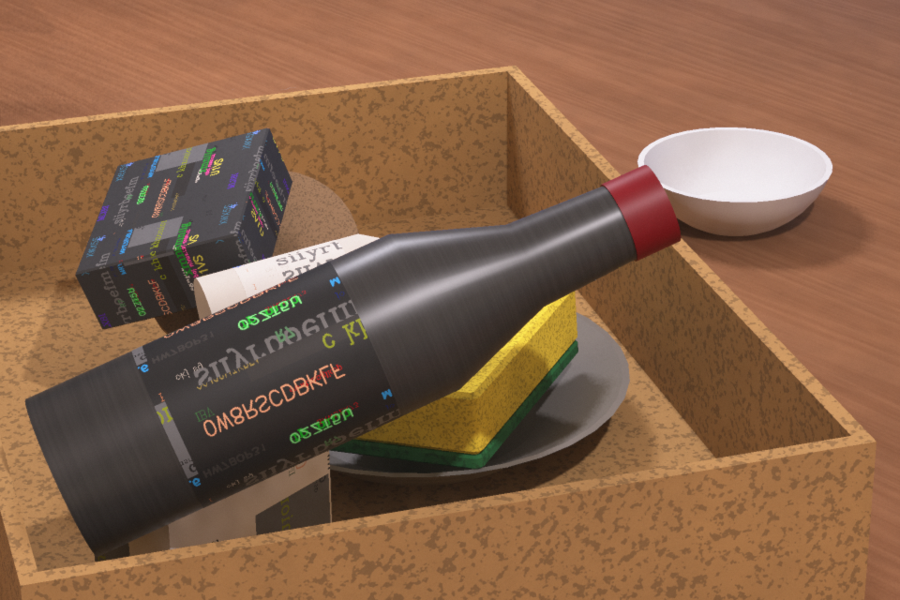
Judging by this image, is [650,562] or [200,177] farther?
[200,177]

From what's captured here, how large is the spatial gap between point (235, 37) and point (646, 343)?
0.497 metres

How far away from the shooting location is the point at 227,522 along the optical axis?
858mm

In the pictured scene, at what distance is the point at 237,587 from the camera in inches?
30.90

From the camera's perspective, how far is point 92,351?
3.497 ft

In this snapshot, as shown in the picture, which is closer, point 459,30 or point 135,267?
point 135,267

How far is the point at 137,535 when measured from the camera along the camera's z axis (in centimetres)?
81.7

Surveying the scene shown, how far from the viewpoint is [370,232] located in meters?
1.178

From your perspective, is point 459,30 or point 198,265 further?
point 459,30

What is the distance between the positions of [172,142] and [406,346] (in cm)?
36.3

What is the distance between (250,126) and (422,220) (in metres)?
0.103

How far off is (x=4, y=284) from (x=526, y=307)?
385mm

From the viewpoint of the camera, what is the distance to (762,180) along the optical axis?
121.6 cm

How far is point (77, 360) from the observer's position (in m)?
1.058

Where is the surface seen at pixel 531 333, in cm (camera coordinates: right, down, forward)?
(3.2, 1.3, 95.5)

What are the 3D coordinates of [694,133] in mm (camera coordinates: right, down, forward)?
(125, -85, 1221)

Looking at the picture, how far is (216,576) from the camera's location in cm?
78.0

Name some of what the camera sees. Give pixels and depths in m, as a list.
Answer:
- bottle [322,358]: 0.803 m
